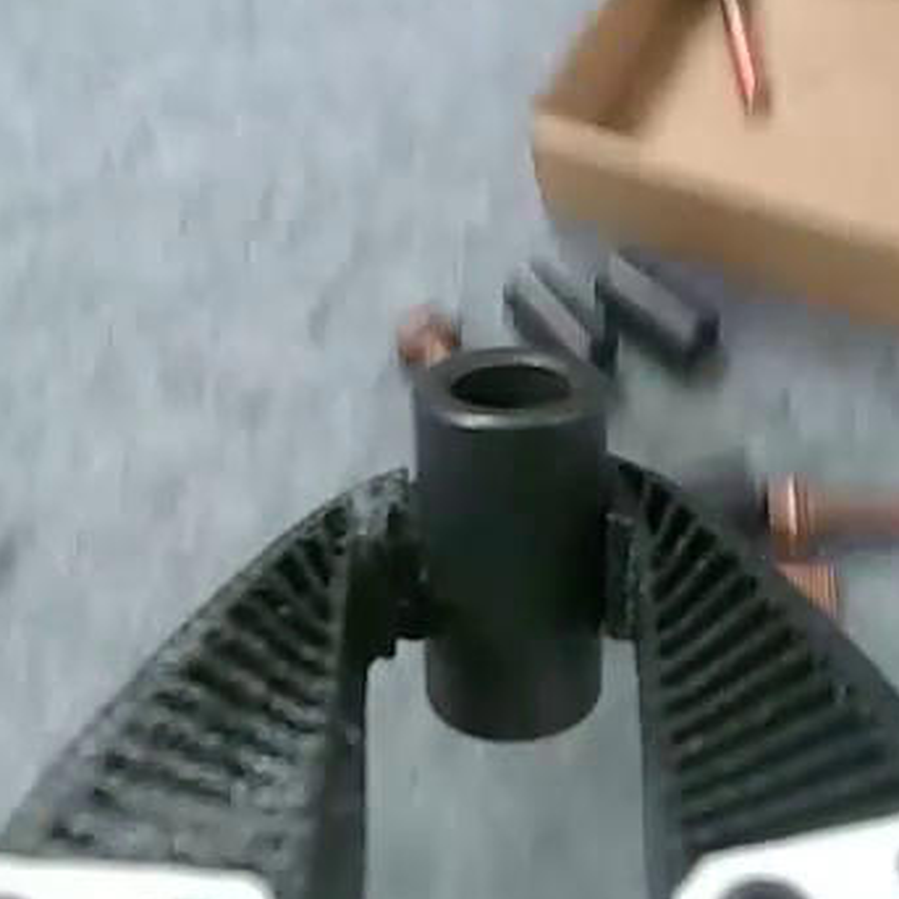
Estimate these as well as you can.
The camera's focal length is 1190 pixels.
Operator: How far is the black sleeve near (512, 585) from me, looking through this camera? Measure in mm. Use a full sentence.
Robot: From the viewpoint of this photo, the black sleeve near (512, 585) is 119 mm away.
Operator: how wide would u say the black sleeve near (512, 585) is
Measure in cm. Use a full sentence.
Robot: The physical width of the black sleeve near (512, 585) comes out to 2.0 cm.
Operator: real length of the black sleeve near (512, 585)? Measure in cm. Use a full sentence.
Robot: Lengthwise, the black sleeve near (512, 585) comes in at around 4.2 cm.
